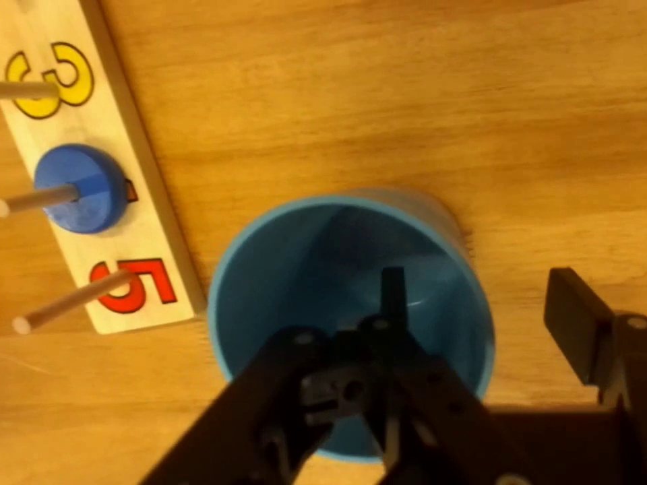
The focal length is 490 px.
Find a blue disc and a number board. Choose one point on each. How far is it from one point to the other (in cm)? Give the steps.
Blue disc: pixel (74, 164), depth ≈ 20.3 cm
Number board: pixel (41, 39), depth ≈ 20.2 cm
Difference across the image ≈ 5.2 cm
Depth difference = 20.3 − 20.2 = 0.1 cm
Straight-line distance = √(difference across the image² + depth difference²) = √(5.2² + 0.1²) = 5.2 cm
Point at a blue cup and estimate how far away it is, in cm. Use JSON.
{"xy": [304, 260], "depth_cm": 18.8}
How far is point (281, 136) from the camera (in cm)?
20.6
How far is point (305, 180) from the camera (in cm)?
21.0
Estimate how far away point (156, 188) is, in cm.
21.7
